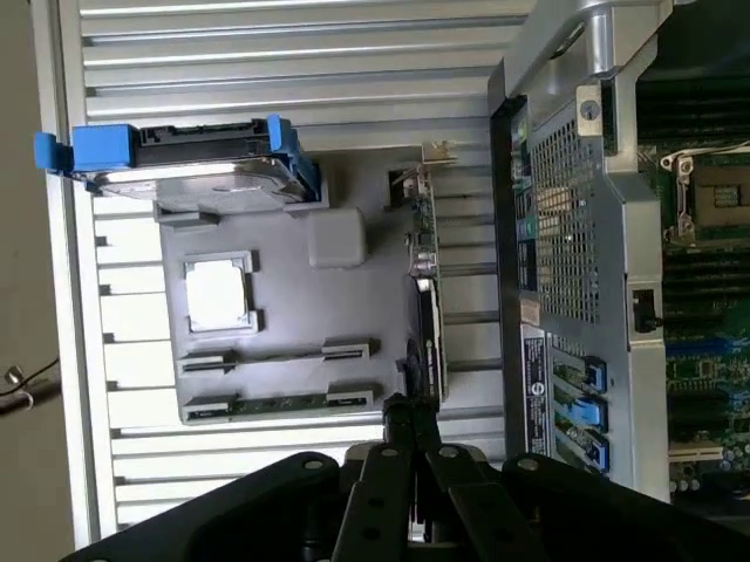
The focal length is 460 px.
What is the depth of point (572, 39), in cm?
23.3
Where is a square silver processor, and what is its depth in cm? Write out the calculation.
Location: (215, 283)
Edge pixels: (218, 260), (224, 330)
Span in the image = sqrt((224 - 218)^2 + (330 - 260)^2) = 70 px
True span ≈ 5.4 cm
Depth = focal length * true span / span in the image = 460 * 5.4 / 70 = 35.5 cm
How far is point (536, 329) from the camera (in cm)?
35.9
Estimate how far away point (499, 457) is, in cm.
37.9
